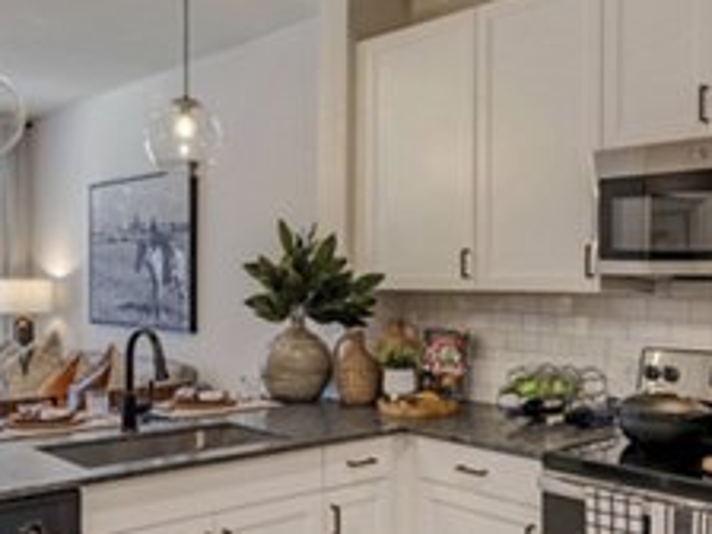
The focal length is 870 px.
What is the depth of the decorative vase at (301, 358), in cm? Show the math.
Edge pixels: (297, 312), (297, 403)
Physical size ≈ 38.4 cm
Size in pixels = 403 - 312 = 91 px
Depth = focal length * physical size / size in pixels = 870 * 38.4 / 91 = 367.1 cm
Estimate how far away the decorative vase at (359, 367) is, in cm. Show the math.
Edge pixels: (356, 327), (356, 406)
Physical size ≈ 33.0 cm
Size in pixels = 406 - 327 = 79 px
Depth = focal length * physical size / size in pixels = 870 * 33.0 / 79 = 363.4 cm
